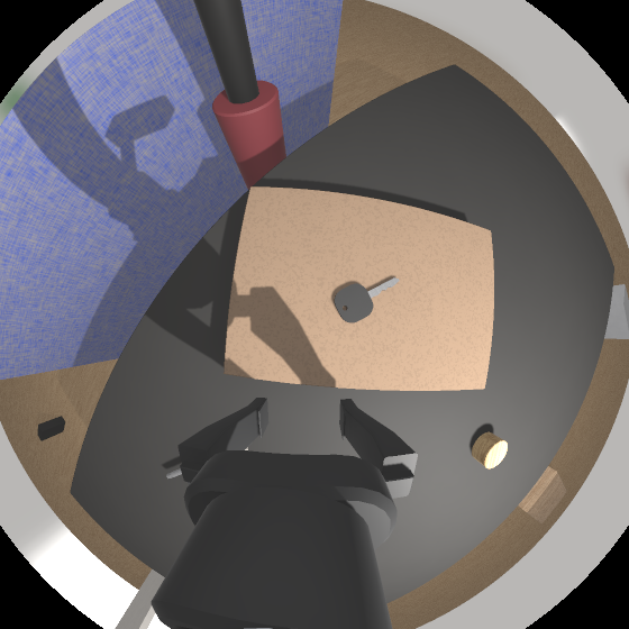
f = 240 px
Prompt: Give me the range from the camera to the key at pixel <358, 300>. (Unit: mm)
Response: approx. 180 millimeters

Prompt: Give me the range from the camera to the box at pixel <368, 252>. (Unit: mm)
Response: approx. 185 millimeters

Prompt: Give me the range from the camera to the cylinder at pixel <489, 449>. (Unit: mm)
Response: approx. 187 millimeters

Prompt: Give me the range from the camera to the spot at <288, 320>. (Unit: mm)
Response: approx. 181 millimeters

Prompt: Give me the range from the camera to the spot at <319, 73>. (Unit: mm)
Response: approx. 453 millimeters

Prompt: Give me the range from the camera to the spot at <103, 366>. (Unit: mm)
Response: approx. 971 millimeters

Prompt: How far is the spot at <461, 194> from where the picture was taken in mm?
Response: approx. 224 millimeters

